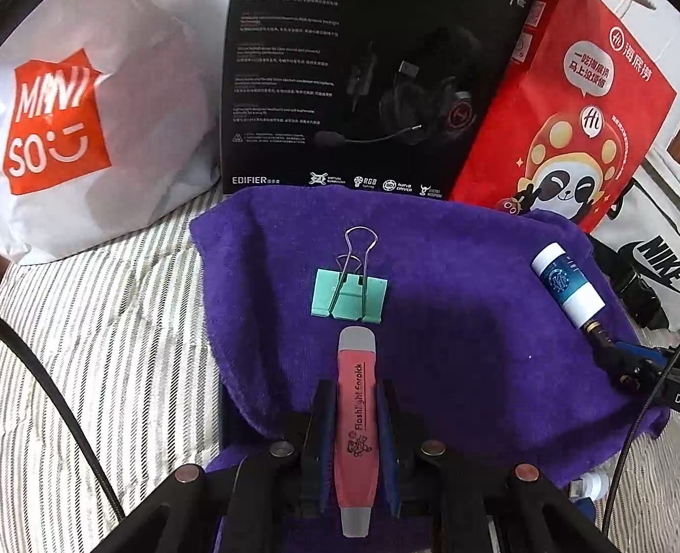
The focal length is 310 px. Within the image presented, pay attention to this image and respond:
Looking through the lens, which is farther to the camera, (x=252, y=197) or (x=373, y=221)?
(x=373, y=221)

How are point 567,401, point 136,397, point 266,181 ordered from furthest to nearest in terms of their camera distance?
point 266,181 > point 567,401 > point 136,397

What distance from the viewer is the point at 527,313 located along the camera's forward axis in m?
0.21

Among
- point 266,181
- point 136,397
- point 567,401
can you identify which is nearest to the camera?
point 136,397

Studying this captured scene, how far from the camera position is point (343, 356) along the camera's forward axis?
12.3 centimetres

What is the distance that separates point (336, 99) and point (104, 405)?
9.70 inches

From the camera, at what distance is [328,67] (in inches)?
7.04

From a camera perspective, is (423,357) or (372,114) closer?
(423,357)

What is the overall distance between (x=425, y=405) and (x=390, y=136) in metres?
0.20

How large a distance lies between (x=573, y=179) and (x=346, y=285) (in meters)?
0.27

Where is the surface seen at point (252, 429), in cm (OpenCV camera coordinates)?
(-3.6, 6.0, 10.9)

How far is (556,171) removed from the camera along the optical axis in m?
0.23

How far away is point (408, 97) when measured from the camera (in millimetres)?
203

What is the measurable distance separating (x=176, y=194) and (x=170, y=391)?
15.3cm

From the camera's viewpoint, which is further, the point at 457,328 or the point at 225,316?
the point at 457,328

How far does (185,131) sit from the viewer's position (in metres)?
0.19

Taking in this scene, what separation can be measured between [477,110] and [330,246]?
0.550 ft

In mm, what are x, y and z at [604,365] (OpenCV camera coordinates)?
(225, 68, 183)

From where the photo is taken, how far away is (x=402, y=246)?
22.6 cm

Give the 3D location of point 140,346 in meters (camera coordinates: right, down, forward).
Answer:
(-0.119, 0.038, 0.152)

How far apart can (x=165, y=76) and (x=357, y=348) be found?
188 mm

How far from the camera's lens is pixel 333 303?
0.575 ft

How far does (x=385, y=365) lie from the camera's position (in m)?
0.17
